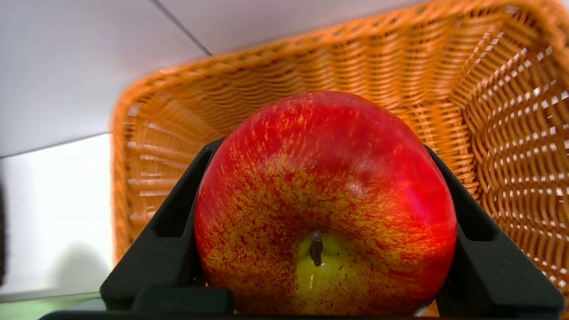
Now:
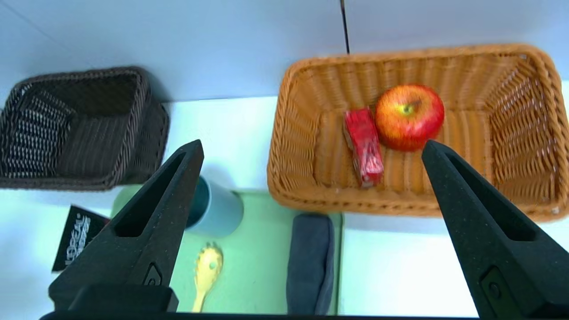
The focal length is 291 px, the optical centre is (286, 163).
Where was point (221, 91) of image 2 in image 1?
[58, 135]
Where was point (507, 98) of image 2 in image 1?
[488, 82]
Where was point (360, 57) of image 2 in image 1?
[229, 58]
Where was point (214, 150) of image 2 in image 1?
[77, 225]
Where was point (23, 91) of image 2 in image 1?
out of view
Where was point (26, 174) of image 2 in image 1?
out of view
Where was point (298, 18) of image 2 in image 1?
[68, 18]
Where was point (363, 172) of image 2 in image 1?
hidden
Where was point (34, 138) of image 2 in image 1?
out of view
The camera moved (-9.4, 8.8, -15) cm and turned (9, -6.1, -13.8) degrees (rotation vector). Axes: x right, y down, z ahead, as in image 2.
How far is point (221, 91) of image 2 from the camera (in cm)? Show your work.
Match in image 1: (58, 135)
Lens distortion: small
Without the rotation = (58, 135) rotated by (-9, 6.1, 13.8) degrees = (114, 135)
Shift in x = 114 - 221 = -107 px
Pixels from centre = 114 - 286 = -172 px
Depth = (focal length * move right - pixels from centre * move ahead) / shift = (291 * (-9.4) - (-172) * (-15)) / (-107) = (-2735.4 - 2580) / (-107) = -5315.4 / (-107) = 49.7 cm
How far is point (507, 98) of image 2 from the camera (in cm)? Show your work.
Match in image 1: (488, 82)
Lens distortion: small
Without the rotation = (488, 82) rotated by (-9, 6.1, 13.8) degrees = (542, 181)
Shift in y = 181 - 98 = 83 px
Pixels from centre = 181 - 163 = 18 px
Depth = (focal length * move down - pixels from centre * move ahead) / shift = (291 * 8.8 - 18 * (-15)) / 83 = (2560.8 - (-270)) / 83 = 2830.8 / 83 = 34.1 cm
